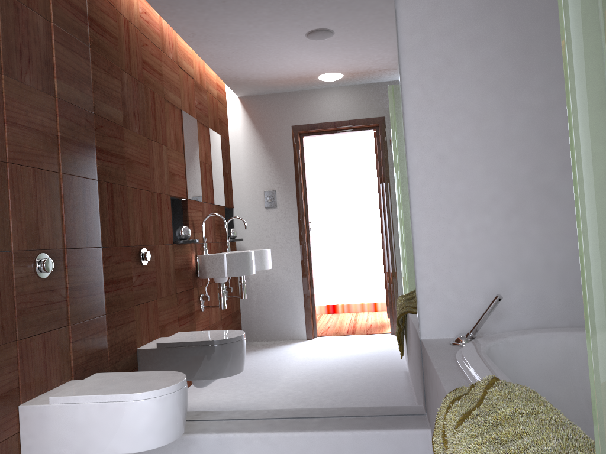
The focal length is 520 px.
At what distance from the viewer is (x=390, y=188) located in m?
2.30

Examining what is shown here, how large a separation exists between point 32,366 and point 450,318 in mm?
1674

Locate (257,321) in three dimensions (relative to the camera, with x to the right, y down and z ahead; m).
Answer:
(-0.20, 0.43, 2.37)

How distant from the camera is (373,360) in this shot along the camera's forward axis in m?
2.30

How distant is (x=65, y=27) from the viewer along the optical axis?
7.53 feet

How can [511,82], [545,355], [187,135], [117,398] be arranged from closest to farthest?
1. [117,398]
2. [545,355]
3. [511,82]
4. [187,135]

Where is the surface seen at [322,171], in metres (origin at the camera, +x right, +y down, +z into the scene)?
(0.09, -0.25, 2.34)

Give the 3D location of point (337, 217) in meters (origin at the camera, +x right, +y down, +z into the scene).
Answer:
(0.15, -0.04, 2.33)

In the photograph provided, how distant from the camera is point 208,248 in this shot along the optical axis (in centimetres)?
241

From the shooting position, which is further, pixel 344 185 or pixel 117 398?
pixel 344 185

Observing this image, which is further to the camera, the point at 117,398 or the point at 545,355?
the point at 545,355

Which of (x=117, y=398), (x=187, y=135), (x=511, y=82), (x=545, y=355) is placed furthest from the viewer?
(x=187, y=135)

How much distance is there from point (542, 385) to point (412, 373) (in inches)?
20.4

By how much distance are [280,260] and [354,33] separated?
42.0 inches

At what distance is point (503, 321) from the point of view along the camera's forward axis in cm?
225

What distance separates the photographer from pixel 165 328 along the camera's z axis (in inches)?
95.5

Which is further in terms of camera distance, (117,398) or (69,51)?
(69,51)

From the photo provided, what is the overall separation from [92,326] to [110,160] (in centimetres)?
77

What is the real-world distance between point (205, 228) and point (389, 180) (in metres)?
0.86

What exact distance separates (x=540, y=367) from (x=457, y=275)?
1.58ft

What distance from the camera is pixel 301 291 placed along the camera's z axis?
7.70 feet

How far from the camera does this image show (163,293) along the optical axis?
2429 millimetres

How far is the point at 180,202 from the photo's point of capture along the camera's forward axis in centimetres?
243
